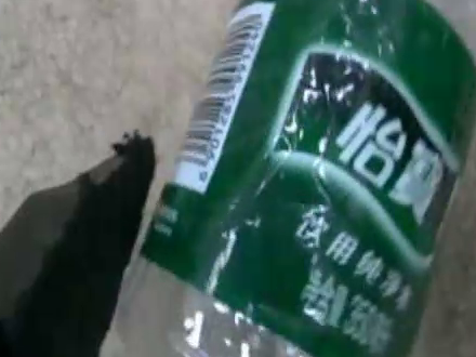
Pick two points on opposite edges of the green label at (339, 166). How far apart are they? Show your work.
Physical size ≈ 5.1 cm
Opposite edges: (194, 110), (446, 207)
Size in the image = √((446 − 194)² + (207 − 110)²) = 270 px
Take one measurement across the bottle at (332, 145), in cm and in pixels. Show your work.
Physical size ≈ 5.1 cm
Opposite edges: (197, 106), (454, 182)
Size in the image = √((454 − 197)² + (182 − 106)²) = 268 px
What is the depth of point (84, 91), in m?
0.155
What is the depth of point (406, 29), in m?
0.096
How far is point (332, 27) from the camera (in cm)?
9.3
